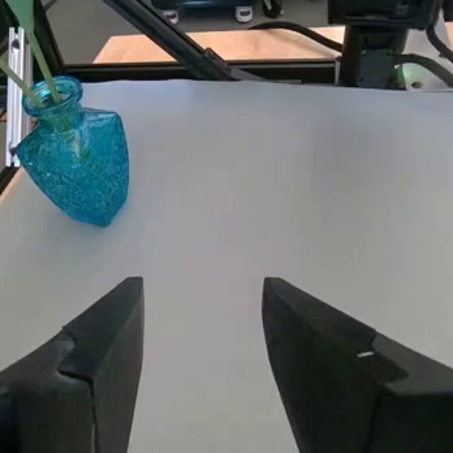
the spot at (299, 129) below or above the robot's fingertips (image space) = above
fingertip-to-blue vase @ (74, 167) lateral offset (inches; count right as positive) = -3.3
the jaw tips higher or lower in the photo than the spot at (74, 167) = lower
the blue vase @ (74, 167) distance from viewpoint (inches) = 12.8
